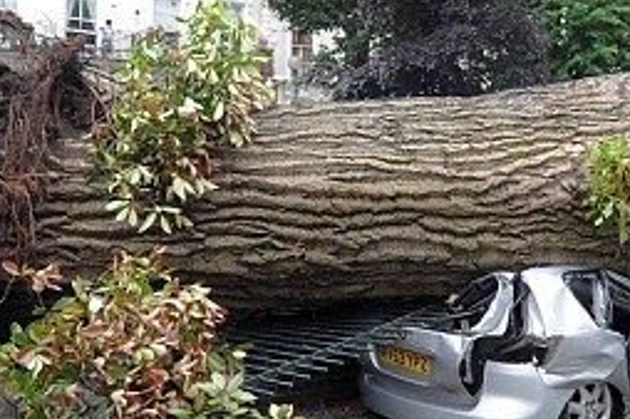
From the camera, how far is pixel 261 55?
4.76 meters

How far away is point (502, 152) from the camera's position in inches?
203

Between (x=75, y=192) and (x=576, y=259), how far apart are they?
290 cm

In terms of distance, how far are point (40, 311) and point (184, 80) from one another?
1316mm

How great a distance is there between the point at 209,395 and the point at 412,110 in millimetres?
2446

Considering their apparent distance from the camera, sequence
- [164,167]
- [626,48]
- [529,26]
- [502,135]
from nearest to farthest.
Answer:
[164,167]
[502,135]
[529,26]
[626,48]

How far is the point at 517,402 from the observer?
4857 millimetres

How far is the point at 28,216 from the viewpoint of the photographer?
175 inches

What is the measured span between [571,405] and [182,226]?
245cm

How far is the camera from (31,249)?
14.5 ft

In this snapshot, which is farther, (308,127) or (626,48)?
(626,48)

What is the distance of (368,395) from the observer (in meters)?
5.75

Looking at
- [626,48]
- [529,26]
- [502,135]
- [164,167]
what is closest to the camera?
[164,167]

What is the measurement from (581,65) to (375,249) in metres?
10.7

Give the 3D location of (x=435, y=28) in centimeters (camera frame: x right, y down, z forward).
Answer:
(150, -225, 1077)

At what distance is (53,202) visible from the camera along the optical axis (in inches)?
178

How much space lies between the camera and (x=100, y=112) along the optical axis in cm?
475

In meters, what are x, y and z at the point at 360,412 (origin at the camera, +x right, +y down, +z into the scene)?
(0.32, 1.34, 5.89)

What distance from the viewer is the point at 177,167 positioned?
174 inches

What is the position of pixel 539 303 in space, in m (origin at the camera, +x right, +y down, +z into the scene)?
(1.28, 0.54, 4.95)

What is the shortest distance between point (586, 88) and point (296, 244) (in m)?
2.32

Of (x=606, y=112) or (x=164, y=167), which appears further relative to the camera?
(x=606, y=112)

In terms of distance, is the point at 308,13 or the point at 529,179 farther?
the point at 308,13
